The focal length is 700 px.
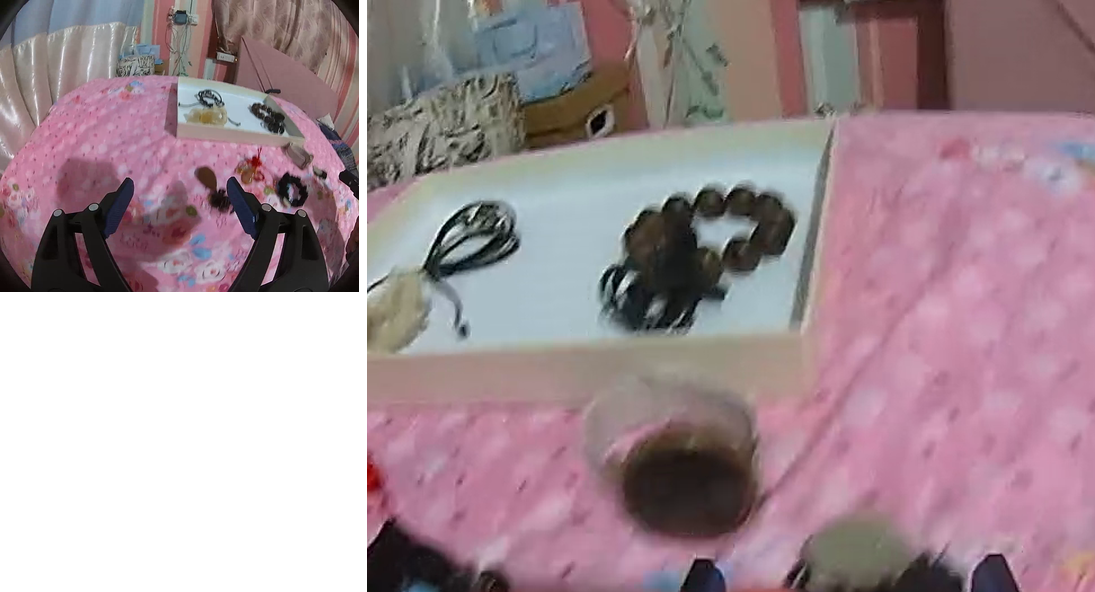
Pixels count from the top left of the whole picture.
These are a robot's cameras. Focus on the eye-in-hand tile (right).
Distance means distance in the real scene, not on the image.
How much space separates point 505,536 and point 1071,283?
26.5cm

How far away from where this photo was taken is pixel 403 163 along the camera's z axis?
2.700 feet

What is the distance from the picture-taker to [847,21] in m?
1.094

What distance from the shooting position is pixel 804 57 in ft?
3.737

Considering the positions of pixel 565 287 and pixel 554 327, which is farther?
pixel 565 287

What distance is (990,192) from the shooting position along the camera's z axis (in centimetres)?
37.4

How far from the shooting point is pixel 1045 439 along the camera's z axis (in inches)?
8.74

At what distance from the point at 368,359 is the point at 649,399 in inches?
5.76

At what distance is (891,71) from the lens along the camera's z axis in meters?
1.128

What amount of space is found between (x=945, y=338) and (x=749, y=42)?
97.1 cm

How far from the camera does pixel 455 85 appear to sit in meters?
0.838

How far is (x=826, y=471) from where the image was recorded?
23.1cm

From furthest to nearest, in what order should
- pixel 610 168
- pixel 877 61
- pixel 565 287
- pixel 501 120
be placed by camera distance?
pixel 877 61
pixel 501 120
pixel 610 168
pixel 565 287

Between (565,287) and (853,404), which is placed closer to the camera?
(853,404)

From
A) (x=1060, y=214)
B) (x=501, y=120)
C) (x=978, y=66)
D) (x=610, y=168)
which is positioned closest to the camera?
(x=1060, y=214)

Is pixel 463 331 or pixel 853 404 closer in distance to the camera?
pixel 853 404

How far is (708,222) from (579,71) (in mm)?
795

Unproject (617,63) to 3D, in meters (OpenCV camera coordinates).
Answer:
(-0.209, -0.412, 1.180)

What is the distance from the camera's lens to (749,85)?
1.177 metres

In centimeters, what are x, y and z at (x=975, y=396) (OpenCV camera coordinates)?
(9.1, 3.7, 24.8)

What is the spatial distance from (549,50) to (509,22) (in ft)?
0.325

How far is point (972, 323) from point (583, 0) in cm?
108.0

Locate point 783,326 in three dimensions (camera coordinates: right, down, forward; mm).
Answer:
(24, 14, 314)
